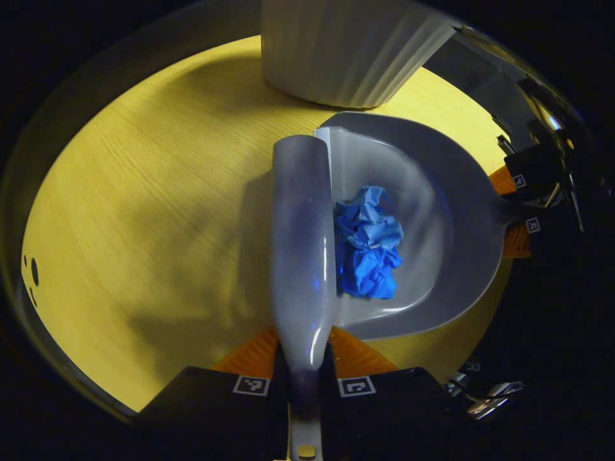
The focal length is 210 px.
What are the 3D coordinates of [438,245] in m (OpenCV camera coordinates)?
(0.133, 0.017, 0.177)

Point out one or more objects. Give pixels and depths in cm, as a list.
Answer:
- broom (301, 243): 10.3 cm

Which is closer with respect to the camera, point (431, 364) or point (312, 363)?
point (312, 363)

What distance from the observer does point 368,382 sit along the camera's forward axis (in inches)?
2.36

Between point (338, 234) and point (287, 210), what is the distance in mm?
53

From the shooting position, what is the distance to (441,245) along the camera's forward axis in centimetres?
17.7

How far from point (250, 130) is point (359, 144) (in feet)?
0.36

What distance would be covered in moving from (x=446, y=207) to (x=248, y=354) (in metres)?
0.23

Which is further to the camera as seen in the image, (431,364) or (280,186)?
(431,364)

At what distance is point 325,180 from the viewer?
0.384 feet

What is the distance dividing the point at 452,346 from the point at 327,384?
0.713 feet

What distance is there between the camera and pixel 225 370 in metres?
0.07

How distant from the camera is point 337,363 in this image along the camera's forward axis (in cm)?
8.2

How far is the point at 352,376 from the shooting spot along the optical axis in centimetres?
7.0

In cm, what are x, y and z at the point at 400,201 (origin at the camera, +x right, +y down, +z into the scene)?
(8.7, -3.1, 17.6)

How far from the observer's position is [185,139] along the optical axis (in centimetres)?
16.6

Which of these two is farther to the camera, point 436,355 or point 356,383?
point 436,355

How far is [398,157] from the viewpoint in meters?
0.18
